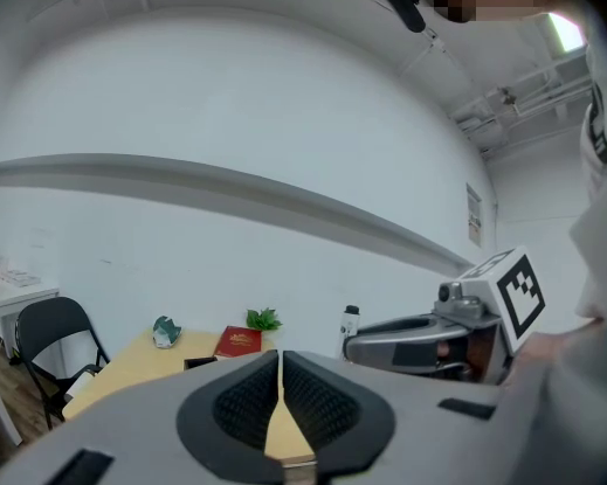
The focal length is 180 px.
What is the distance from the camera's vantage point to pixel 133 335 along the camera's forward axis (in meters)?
0.578

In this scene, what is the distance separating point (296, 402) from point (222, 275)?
809 millimetres

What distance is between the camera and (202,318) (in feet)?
2.379

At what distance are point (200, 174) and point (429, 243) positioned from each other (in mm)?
1498

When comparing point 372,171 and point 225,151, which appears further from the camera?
point 372,171

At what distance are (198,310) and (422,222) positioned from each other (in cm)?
142.5

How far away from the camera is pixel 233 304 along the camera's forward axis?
78.6 cm

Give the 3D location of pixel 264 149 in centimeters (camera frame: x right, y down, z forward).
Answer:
(-16.2, -42.2, 73.9)

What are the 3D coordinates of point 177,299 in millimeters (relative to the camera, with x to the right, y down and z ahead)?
(-605, 267, 690)

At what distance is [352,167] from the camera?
0.894 metres

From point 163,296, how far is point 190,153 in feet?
2.212

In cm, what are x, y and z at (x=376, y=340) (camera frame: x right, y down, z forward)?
(6.2, 7.9, 12.9)

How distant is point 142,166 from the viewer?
636mm

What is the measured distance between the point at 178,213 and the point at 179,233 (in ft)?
0.326

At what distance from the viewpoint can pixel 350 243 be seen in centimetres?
104.4

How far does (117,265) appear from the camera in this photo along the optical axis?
0.591 metres

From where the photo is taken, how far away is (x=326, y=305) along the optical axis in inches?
37.90

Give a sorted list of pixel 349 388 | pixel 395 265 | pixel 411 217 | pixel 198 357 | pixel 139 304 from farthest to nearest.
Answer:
pixel 395 265 → pixel 411 217 → pixel 139 304 → pixel 198 357 → pixel 349 388

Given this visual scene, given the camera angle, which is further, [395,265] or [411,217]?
[395,265]

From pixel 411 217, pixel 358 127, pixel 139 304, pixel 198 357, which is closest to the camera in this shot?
pixel 198 357

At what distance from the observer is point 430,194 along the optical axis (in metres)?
1.147

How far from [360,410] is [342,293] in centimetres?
101.3
